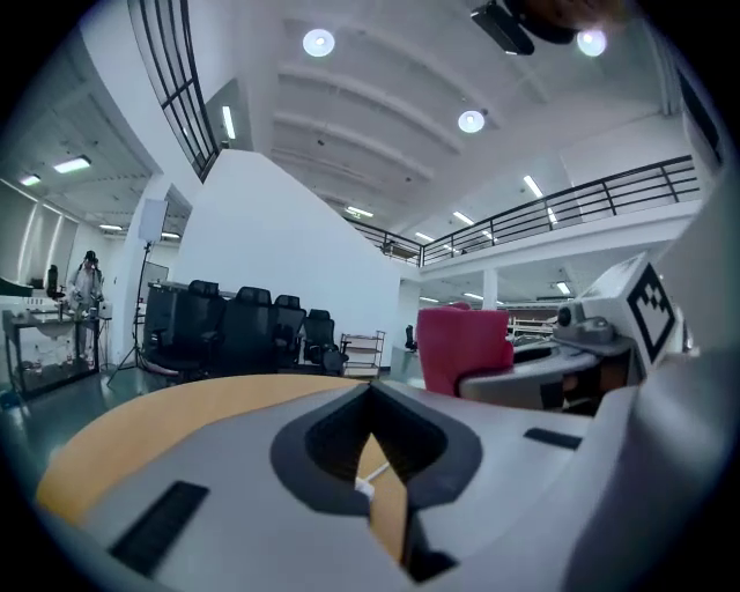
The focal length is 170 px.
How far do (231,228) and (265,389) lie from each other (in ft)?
9.834

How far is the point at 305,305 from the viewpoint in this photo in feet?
9.130

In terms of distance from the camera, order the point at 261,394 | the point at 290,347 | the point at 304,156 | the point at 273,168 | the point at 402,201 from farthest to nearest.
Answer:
the point at 402,201 > the point at 304,156 > the point at 273,168 > the point at 290,347 > the point at 261,394

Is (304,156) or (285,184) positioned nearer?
(285,184)

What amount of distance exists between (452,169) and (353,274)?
5.609 metres

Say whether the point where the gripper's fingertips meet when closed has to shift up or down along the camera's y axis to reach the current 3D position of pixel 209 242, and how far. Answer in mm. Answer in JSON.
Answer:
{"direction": "up", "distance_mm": 927}

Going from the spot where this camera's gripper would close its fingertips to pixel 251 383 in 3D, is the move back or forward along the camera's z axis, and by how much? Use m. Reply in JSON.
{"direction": "forward", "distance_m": 0.392}

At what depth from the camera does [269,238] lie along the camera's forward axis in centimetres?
259.3

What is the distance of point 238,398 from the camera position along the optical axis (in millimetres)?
391

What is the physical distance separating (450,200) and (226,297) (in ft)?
24.621

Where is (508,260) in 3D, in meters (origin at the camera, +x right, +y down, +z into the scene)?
(2.933, -0.761, 3.124)

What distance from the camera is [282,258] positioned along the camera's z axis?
2.675m

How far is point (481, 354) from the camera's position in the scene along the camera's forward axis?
129 millimetres

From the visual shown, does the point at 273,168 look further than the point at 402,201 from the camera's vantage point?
No

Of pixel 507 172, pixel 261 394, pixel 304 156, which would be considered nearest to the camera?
pixel 261 394

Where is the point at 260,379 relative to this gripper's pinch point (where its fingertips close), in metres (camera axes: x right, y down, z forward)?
(-0.411, 0.254, 0.438)

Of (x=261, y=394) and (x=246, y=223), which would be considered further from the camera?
(x=246, y=223)

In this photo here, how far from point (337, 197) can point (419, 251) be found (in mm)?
4675

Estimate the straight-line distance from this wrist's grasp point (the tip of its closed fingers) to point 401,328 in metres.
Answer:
6.502

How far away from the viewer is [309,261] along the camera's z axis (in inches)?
112.97

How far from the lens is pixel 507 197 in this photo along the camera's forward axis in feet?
16.538

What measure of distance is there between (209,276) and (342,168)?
6.043 m

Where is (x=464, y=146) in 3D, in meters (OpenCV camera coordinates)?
(3.051, -4.886, 4.228)

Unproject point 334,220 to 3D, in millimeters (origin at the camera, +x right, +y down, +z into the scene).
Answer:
(-678, -1461, 3160)

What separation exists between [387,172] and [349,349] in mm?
6530

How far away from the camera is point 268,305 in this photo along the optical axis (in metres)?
1.627

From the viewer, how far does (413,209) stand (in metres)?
7.362
